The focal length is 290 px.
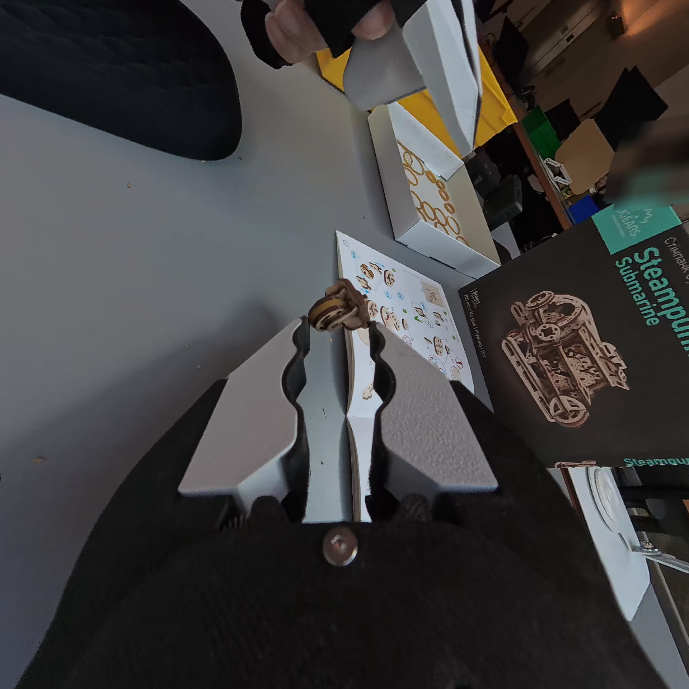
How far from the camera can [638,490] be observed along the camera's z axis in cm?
97.0

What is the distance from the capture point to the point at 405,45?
0.135 metres

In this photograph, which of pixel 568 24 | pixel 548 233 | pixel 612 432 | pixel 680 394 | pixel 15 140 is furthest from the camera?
pixel 568 24

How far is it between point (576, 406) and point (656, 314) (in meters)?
0.087

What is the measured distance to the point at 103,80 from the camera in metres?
0.141

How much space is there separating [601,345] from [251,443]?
28.1 centimetres

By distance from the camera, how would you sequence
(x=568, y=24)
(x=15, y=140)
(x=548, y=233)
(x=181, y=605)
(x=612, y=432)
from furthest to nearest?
(x=568, y=24) → (x=548, y=233) → (x=612, y=432) → (x=15, y=140) → (x=181, y=605)

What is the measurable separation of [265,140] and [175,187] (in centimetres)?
9.9

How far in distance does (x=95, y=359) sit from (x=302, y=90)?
1.025ft

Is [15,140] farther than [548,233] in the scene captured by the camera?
No

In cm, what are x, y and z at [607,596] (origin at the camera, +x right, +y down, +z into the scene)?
(4.3, 4.1, 4.7)

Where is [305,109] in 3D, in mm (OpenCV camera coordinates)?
(-37, -226, 278)

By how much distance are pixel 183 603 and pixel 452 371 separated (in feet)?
0.787

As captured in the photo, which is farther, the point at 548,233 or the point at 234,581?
the point at 548,233

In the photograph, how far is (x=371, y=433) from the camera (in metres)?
0.185

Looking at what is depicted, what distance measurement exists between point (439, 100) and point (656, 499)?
4.939ft

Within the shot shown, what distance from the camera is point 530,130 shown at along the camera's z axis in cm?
177.3

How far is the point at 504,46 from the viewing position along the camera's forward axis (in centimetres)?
179.8

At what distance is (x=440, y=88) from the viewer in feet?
0.444

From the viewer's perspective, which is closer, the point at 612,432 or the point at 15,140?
the point at 15,140

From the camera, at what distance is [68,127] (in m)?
0.141

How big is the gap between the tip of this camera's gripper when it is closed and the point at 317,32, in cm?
15.8

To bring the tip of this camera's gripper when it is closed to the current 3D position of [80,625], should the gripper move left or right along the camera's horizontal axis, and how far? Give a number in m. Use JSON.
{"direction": "left", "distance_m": 0.039}

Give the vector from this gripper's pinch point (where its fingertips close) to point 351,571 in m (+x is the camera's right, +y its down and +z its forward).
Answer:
(0.003, 0.050, -0.106)

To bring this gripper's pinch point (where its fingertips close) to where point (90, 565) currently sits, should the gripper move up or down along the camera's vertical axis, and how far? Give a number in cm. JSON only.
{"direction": "down", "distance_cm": 5.2}

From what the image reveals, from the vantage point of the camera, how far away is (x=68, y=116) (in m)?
0.142

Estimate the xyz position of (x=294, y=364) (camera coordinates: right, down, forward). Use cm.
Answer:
(-1.8, 0.7, 10.1)
